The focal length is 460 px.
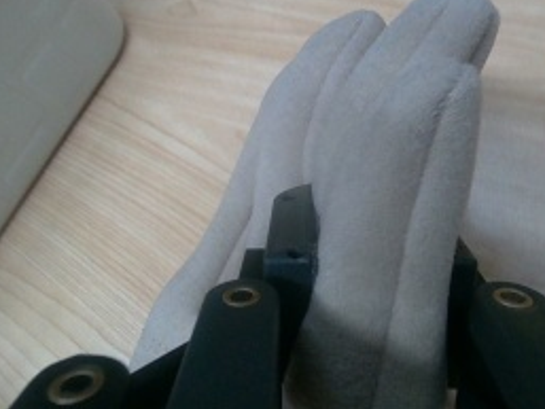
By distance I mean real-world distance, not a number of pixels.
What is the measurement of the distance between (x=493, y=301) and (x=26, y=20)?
21.9cm

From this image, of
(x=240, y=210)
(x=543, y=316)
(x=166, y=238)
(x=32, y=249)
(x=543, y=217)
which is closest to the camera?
(x=543, y=316)

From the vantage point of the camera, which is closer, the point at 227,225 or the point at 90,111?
the point at 227,225

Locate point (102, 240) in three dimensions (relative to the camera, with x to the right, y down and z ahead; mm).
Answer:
(-74, 16, 207)

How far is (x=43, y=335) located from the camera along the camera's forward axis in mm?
201

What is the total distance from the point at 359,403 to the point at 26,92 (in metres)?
0.210

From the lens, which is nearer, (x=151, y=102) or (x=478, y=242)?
(x=478, y=242)

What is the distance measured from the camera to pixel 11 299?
21.8 cm

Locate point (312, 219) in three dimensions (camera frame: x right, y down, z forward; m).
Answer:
(0.008, 0.003, 0.092)

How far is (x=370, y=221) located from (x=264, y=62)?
5.87 inches

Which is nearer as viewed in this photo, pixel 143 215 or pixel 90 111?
pixel 143 215

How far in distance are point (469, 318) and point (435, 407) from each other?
0.058 ft

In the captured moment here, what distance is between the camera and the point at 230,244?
0.163 m

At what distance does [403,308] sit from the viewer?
7.3 cm

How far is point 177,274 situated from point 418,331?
0.113 m

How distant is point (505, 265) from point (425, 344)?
0.241 ft

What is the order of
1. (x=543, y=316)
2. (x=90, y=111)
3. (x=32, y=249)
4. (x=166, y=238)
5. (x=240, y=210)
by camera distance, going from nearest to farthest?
(x=543, y=316), (x=240, y=210), (x=166, y=238), (x=32, y=249), (x=90, y=111)

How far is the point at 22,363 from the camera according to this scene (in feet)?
0.658

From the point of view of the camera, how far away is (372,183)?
74 millimetres

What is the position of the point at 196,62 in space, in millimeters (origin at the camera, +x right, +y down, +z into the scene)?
(-36, -69, 226)

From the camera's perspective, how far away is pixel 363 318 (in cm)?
7.4

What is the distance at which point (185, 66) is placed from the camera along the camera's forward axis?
228 millimetres

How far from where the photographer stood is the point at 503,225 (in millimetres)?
136
